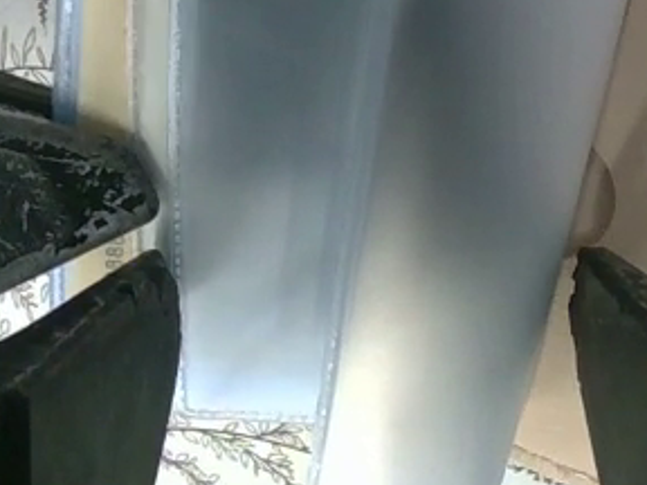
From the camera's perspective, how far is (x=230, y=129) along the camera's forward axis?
5.17 inches

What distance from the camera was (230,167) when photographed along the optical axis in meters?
0.134

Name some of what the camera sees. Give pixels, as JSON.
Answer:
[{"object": "loose clear sleeves", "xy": [385, 120]}]

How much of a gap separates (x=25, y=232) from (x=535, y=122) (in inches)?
2.82

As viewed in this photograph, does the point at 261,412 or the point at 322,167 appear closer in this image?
the point at 322,167

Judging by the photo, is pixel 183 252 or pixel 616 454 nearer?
pixel 616 454

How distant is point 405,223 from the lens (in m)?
0.132

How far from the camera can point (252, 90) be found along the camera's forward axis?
0.128 meters

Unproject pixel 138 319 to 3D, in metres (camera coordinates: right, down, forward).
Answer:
(-0.023, 0.009, 0.126)

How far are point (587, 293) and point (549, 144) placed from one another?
2.4 centimetres

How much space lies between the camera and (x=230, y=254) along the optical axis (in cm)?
14.1

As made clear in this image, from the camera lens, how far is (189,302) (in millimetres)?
145

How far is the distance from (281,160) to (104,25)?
0.099 ft

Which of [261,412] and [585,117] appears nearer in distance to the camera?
[585,117]

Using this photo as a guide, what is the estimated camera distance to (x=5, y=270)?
5.51 inches

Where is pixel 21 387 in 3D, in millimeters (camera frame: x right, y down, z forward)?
(-28, 13, 93)

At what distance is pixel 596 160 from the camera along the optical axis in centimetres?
15.2

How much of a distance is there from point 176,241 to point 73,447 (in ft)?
0.148
